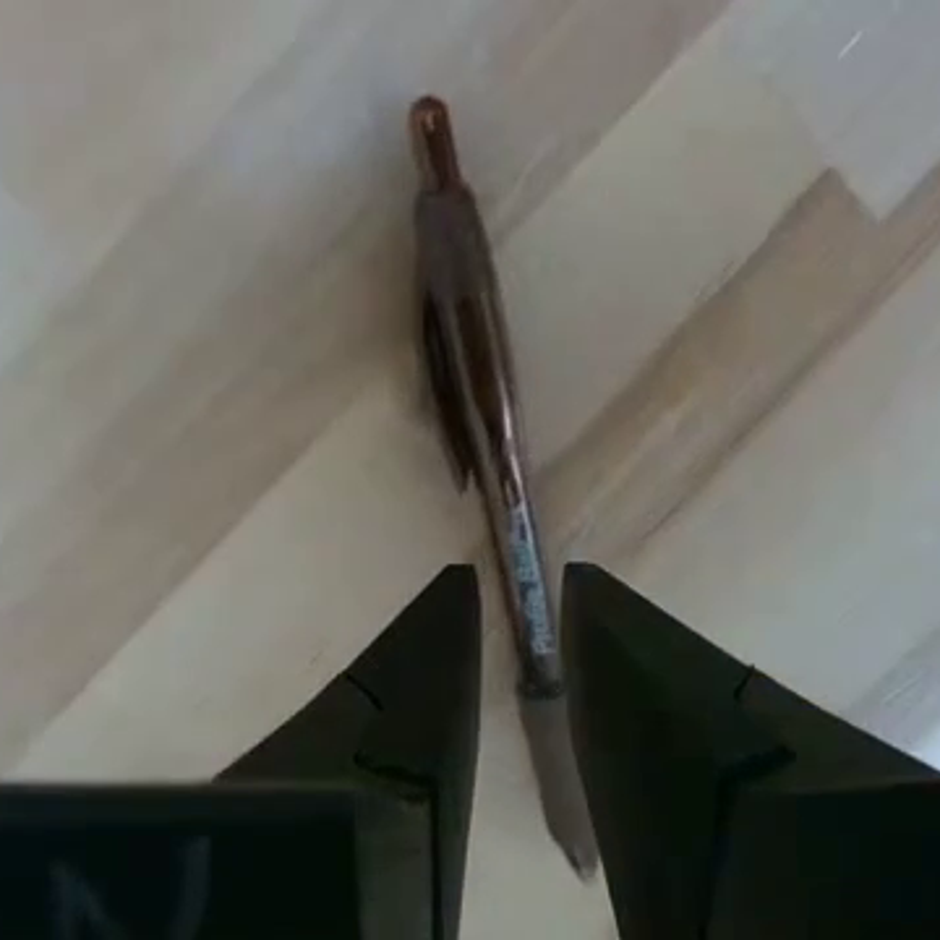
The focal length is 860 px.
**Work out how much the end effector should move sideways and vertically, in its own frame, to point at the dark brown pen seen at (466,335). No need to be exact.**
1 cm left and 3 cm up

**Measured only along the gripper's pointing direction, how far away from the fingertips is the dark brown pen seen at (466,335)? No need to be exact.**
3 cm

